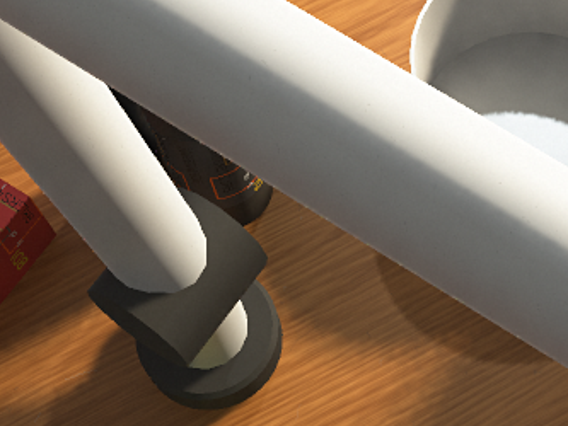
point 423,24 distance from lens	93.5cm.
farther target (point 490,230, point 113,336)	Point 113,336.
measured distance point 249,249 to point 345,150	38.0cm.
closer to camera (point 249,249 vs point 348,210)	Point 348,210.
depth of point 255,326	91.8cm.
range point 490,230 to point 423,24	53.7cm.
